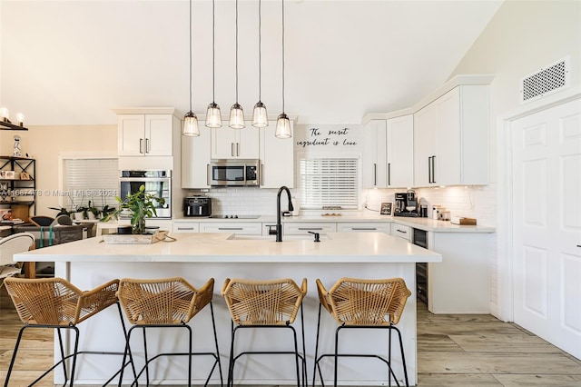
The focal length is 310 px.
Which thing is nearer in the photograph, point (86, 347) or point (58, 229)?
point (86, 347)

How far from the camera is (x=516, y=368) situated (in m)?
2.27

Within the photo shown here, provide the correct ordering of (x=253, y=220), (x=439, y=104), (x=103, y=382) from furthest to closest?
(x=253, y=220), (x=439, y=104), (x=103, y=382)

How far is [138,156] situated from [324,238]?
3.05 m

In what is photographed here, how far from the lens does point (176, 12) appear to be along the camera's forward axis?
3473 mm

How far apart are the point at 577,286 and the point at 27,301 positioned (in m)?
3.73

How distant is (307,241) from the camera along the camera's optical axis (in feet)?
7.89

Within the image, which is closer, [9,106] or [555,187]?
[555,187]

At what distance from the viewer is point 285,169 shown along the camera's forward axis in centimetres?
459

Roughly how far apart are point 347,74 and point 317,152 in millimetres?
1291

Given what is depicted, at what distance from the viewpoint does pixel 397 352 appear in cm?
208

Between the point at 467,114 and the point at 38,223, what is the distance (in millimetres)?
5574

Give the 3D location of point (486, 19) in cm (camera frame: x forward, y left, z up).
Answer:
(341, -216, 192)

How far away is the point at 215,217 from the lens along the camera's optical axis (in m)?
4.78

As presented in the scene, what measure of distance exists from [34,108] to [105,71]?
1629mm

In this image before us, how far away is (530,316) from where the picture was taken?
2844 millimetres

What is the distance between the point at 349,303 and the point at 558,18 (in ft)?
9.27

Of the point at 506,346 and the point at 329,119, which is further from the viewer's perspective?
the point at 329,119

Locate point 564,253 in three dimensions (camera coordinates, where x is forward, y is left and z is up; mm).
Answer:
(2498, -2214, -488)

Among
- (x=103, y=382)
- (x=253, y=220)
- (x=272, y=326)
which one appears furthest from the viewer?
(x=253, y=220)

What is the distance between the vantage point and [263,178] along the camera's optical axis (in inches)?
181

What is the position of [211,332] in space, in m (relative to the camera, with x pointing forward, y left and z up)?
(2.12, 0.55, -0.96)

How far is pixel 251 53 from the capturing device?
3.90 m
